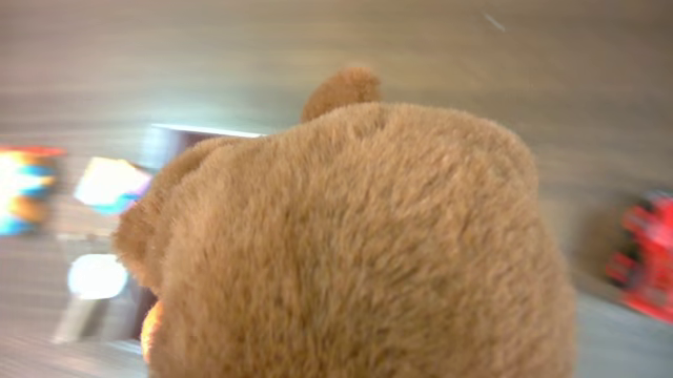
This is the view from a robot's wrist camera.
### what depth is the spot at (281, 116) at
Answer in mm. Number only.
392

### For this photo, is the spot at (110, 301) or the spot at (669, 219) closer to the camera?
spot at (669, 219)

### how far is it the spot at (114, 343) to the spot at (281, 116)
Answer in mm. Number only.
322

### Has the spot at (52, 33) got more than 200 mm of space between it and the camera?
yes

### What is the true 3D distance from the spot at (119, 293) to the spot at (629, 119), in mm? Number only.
567

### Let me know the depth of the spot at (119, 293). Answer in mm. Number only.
392

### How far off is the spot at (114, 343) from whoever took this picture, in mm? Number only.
384

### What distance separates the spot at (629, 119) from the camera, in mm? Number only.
322

